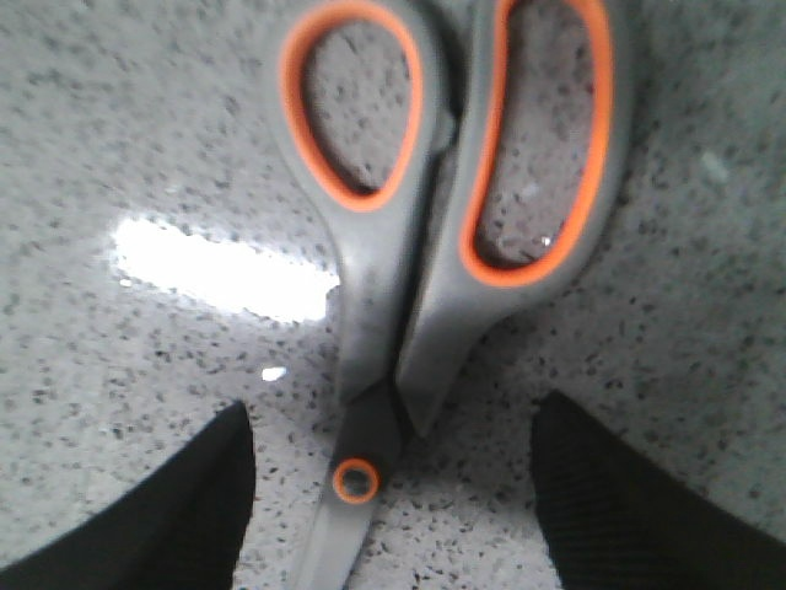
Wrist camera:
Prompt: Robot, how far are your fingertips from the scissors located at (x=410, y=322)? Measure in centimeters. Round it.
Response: 3 centimeters

